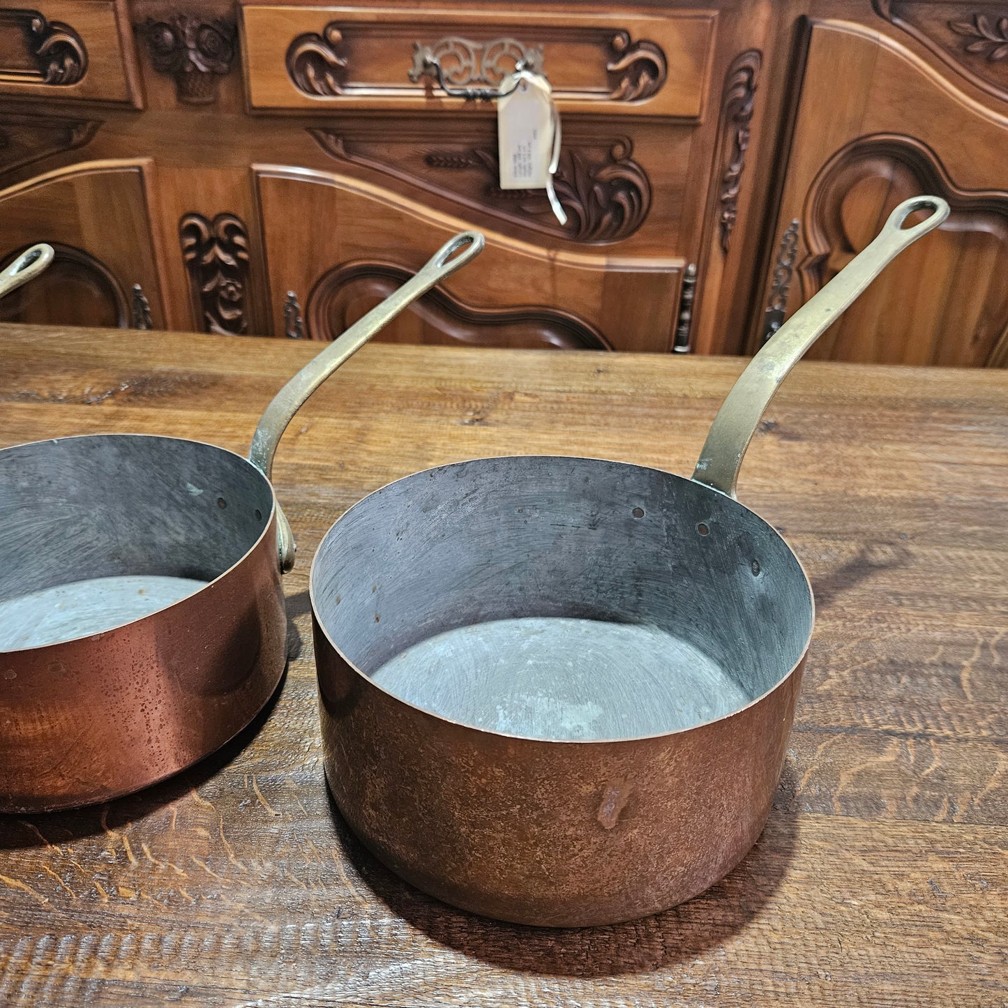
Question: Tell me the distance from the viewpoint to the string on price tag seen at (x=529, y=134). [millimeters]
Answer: 1208 millimeters

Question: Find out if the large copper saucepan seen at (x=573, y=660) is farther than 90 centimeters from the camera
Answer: no

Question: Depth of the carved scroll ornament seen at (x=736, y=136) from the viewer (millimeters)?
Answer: 1218 millimeters

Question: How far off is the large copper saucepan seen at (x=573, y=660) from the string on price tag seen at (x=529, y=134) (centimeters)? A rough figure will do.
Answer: 73 centimeters

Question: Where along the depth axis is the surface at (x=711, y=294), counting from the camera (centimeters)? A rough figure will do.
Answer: 133 centimeters

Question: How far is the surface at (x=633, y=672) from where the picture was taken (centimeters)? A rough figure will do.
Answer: 59 centimeters

